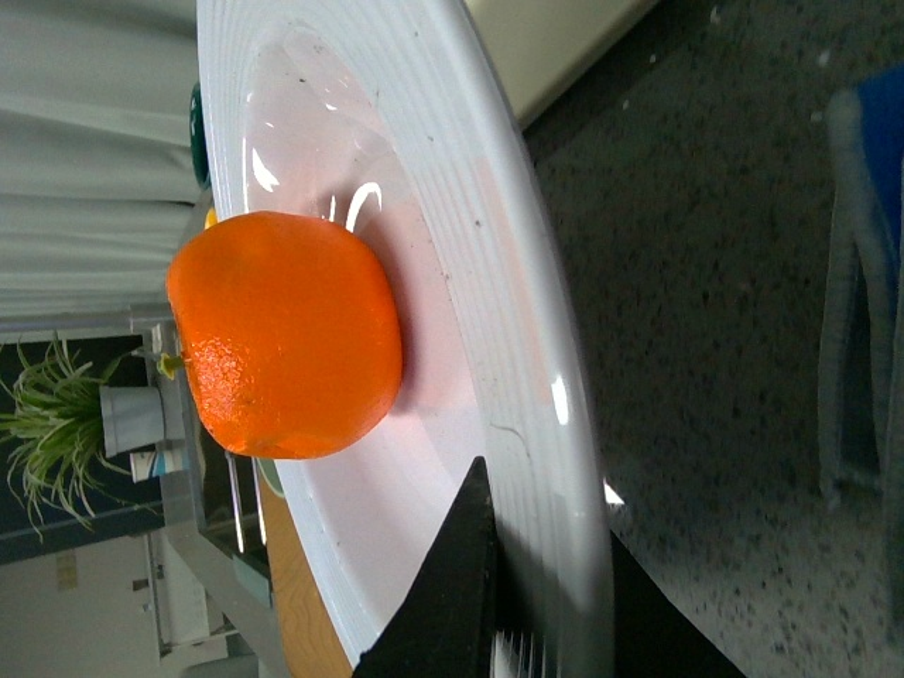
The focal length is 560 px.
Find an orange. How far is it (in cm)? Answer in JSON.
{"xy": [284, 310], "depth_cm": 13.4}
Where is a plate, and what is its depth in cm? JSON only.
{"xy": [449, 208], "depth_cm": 6.9}
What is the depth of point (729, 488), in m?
0.168
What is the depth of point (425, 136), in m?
0.069
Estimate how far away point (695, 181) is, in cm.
16.5
